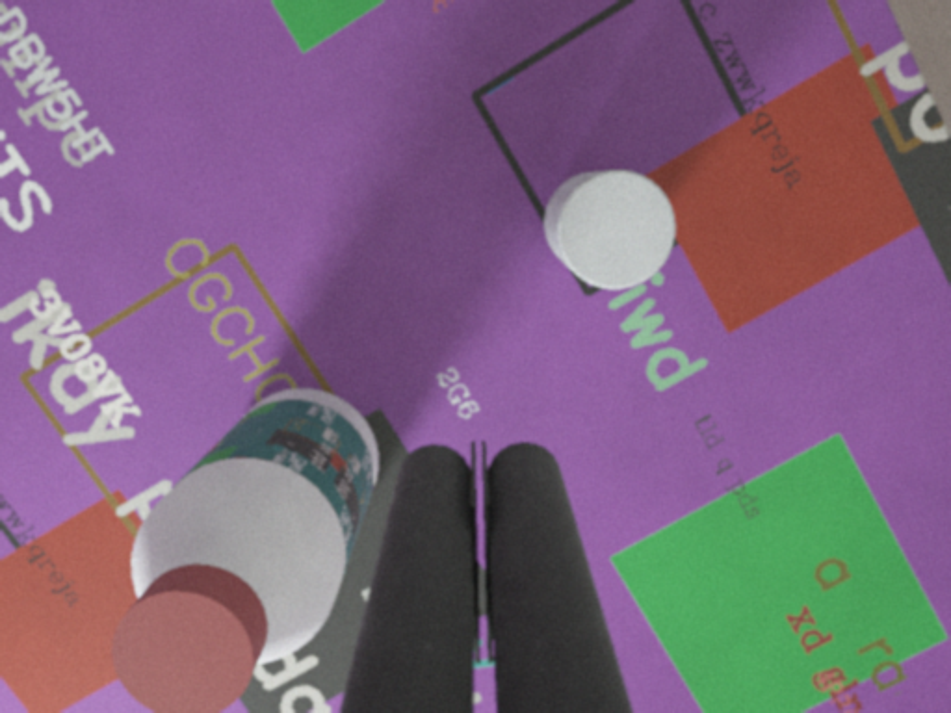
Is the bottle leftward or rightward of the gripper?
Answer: For the bottle, it's left.
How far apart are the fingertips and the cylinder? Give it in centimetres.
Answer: Around 12.5cm to the cylinder.
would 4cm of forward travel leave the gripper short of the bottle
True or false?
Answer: True.
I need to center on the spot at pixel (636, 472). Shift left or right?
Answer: Right!
